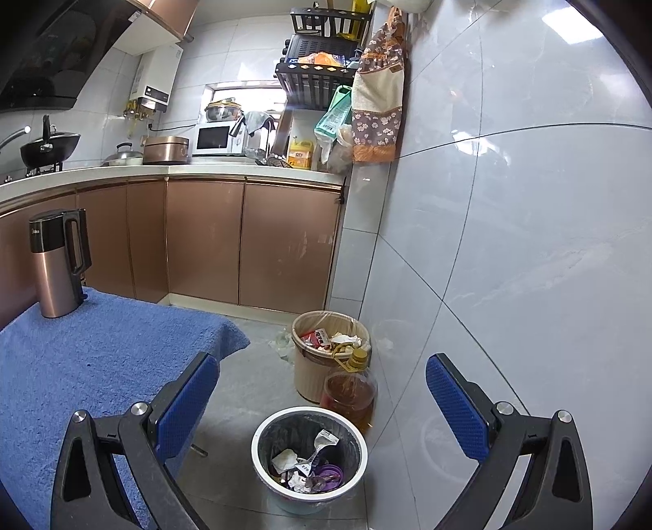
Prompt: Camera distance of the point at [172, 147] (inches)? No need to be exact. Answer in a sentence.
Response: From the viewpoint of this photo, the point at [172, 147] is 47 in away.

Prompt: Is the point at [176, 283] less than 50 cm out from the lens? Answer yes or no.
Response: no

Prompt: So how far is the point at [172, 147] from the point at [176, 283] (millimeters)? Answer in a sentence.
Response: Between the point at [172, 147] and the point at [176, 283], the distance is 865 mm.

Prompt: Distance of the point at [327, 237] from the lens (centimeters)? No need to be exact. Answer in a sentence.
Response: The camera is separated from the point at [327, 237] by 115 cm.

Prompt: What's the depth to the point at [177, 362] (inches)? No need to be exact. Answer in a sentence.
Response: The point at [177, 362] appears at a camera distance of 14 in.

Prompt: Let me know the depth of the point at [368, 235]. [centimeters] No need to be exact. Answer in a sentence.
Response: From the viewpoint of this photo, the point at [368, 235] is 97 cm away.

